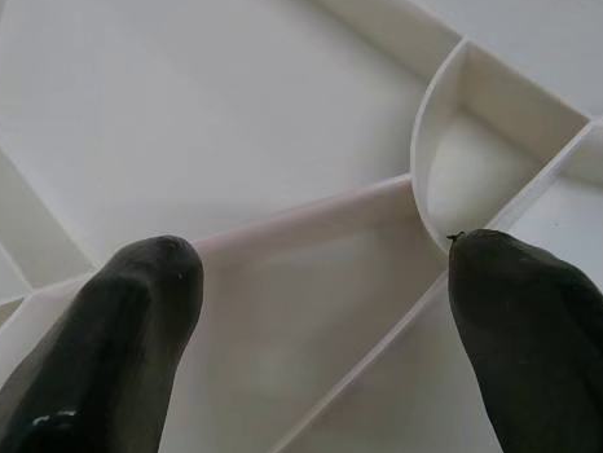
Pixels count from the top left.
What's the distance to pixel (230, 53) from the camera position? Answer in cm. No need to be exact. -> I'd estimate 14 cm.
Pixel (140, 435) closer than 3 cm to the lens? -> No
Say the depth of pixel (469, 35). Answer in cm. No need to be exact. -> 12 cm from the camera.
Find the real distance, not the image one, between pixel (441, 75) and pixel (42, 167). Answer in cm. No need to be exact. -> It comes to 12 cm.
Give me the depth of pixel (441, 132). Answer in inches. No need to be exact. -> Maybe 5 in.
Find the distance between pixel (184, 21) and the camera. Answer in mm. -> I'd say 148 mm.
